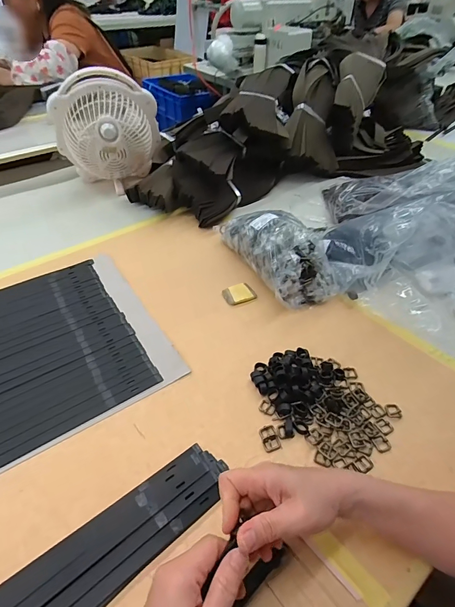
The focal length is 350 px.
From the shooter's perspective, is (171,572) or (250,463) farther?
(250,463)

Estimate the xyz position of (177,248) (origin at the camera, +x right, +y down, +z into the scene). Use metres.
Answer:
(-0.111, -0.123, 0.771)

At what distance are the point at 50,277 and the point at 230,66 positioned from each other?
1947 mm

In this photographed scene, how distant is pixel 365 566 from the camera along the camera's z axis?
14.35 inches

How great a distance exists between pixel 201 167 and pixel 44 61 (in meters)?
0.916

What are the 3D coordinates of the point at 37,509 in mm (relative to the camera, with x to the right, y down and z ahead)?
(-220, 239, 404)

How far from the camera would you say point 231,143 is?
37.63 inches

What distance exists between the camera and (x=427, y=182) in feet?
2.494

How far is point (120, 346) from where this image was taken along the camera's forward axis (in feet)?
1.889

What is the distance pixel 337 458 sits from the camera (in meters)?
0.445

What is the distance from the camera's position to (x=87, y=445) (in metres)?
0.449

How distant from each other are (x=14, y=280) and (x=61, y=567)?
0.529 metres

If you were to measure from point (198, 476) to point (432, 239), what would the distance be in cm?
58.6

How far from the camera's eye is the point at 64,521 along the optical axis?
0.395 m

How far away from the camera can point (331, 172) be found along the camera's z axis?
3.379ft

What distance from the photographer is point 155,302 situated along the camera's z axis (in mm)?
654

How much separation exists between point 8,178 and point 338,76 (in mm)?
1038

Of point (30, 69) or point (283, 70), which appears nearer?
point (283, 70)

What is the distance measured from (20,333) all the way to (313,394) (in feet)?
1.620

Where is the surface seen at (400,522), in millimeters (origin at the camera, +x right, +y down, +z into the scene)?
(178, 225, 358)

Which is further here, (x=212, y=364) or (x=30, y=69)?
(x=30, y=69)

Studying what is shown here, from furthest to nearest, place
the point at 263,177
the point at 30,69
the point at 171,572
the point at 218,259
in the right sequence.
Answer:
the point at 30,69
the point at 263,177
the point at 218,259
the point at 171,572

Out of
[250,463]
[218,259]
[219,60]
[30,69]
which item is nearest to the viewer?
[250,463]
